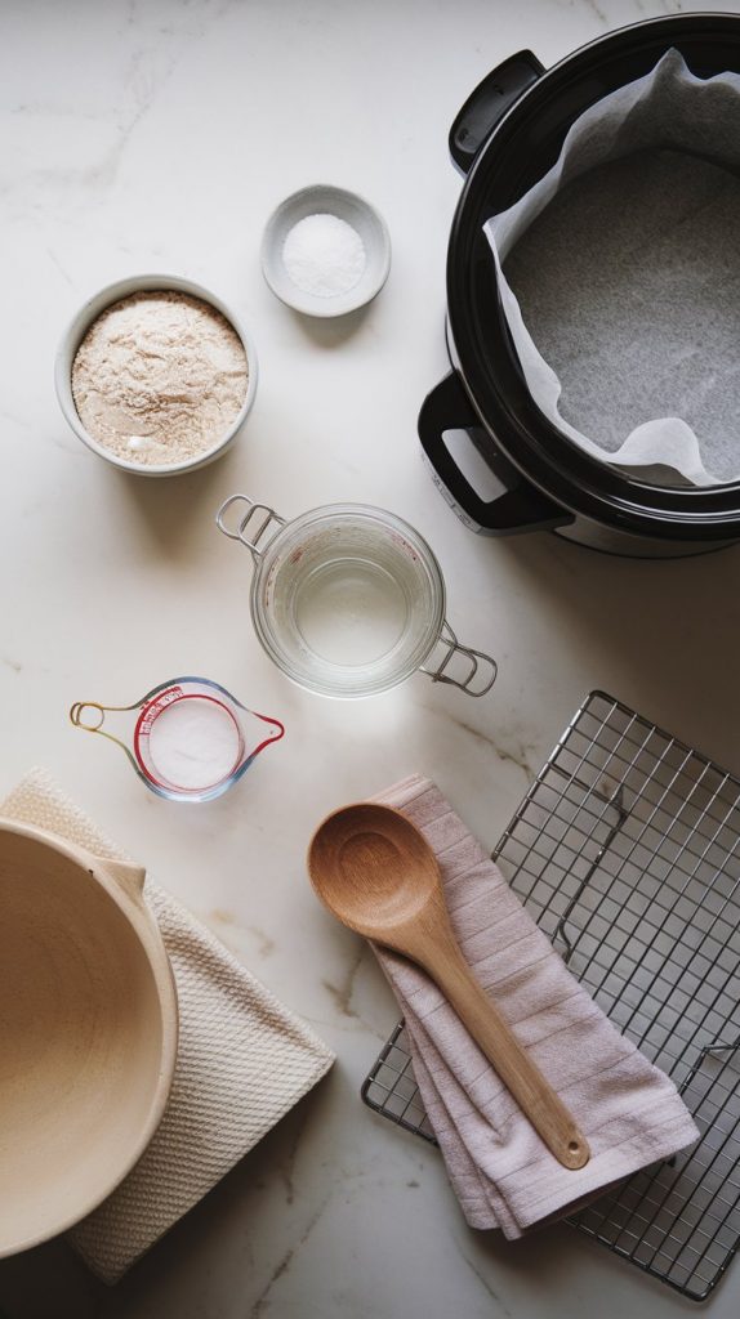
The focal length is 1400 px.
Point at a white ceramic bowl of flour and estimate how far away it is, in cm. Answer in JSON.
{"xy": [83, 327], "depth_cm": 88.6}
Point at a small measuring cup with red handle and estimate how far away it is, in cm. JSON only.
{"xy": [183, 737], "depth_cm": 92.0}
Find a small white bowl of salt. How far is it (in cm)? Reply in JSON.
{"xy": [326, 251], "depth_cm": 91.5}
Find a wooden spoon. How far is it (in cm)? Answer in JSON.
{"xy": [419, 929], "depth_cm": 87.5}
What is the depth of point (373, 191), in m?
0.932
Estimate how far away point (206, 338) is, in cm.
88.8
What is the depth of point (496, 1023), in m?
0.865
